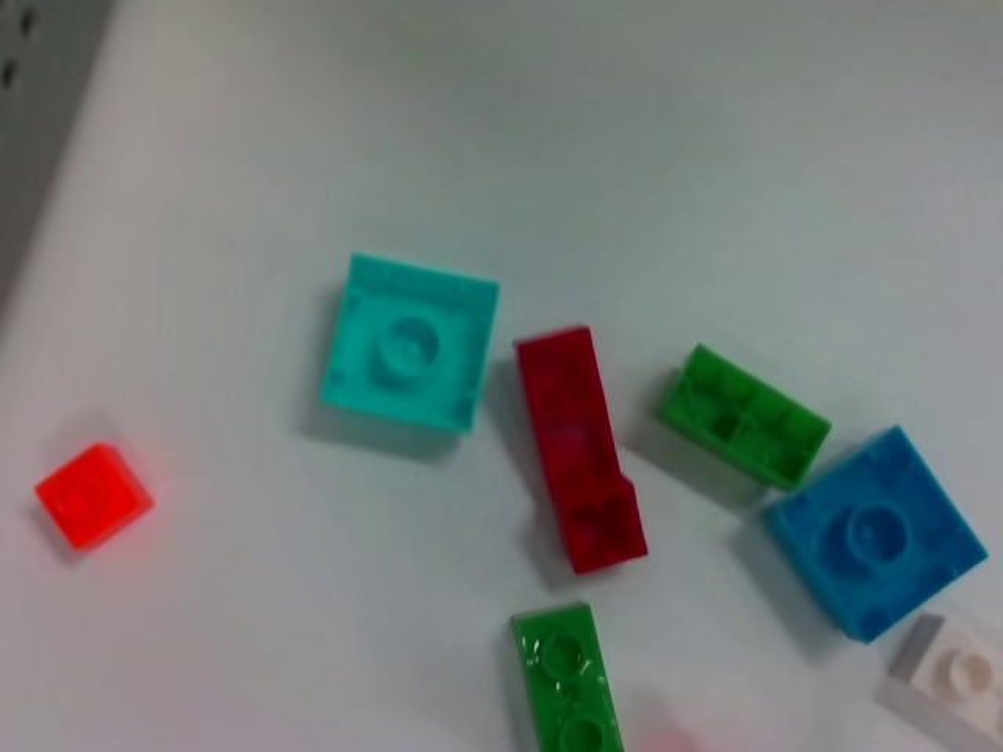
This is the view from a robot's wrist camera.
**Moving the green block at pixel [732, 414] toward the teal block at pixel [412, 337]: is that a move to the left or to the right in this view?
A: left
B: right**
A

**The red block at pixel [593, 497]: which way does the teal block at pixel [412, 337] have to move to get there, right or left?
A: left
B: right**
B

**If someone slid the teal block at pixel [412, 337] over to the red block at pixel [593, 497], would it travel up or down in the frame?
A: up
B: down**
B

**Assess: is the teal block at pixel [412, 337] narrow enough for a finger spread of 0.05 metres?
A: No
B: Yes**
B

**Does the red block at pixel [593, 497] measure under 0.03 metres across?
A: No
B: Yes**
B

